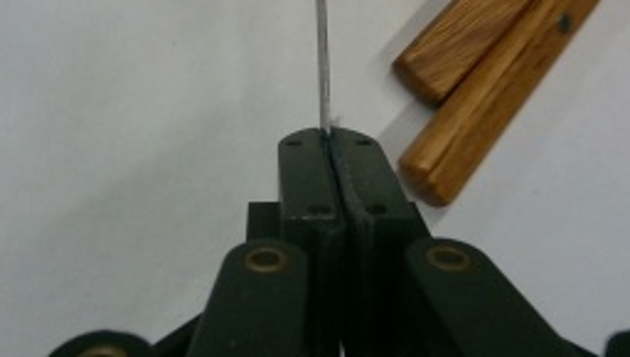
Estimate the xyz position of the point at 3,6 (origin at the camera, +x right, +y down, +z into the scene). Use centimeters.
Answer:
(-7.9, -4.4, 12.7)

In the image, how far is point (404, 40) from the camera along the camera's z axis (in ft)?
0.481

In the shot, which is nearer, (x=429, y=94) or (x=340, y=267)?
(x=340, y=267)

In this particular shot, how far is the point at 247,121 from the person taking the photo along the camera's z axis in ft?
0.441

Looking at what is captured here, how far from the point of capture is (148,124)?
0.130 m

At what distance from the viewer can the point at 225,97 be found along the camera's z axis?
134 mm

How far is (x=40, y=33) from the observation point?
0.128 m

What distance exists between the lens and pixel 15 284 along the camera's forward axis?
0.118 meters

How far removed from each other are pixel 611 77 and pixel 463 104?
5.8 centimetres

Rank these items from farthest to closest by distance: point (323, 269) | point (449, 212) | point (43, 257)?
1. point (449, 212)
2. point (43, 257)
3. point (323, 269)

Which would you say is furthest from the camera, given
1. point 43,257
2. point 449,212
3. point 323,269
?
point 449,212

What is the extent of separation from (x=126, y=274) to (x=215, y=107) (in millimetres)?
46

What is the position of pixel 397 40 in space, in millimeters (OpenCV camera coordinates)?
(23, -38, 146)

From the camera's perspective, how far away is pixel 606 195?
0.150m

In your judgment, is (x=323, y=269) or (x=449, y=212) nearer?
(x=323, y=269)

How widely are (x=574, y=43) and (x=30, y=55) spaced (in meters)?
0.149

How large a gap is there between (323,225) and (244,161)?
7.0 centimetres

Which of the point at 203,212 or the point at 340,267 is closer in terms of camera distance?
the point at 340,267

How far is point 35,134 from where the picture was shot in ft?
0.407

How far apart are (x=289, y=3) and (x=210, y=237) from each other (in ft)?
0.216

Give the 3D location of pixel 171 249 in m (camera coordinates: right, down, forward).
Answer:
(-0.034, 0.017, 0.126)

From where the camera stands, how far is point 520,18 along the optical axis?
14.1 centimetres

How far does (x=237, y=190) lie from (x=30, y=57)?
0.062 m
